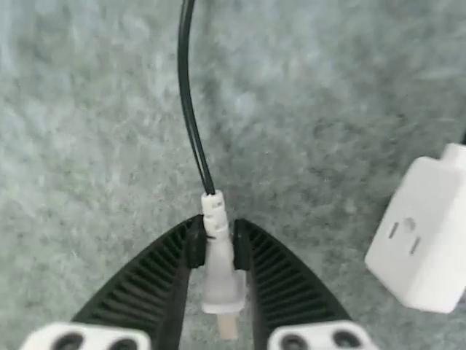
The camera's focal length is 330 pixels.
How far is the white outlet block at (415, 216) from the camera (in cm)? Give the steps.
True span: about 5.3 cm
Opposite edges: (415, 160), (415, 308)
Apparent span = 308 - 160 = 148 px
Distance from the camera = focal length * true span / apparent span = 330 * 5.3 / 148 = 11.8 cm
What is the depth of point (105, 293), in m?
0.086
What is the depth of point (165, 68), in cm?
11.4
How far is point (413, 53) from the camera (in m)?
0.117
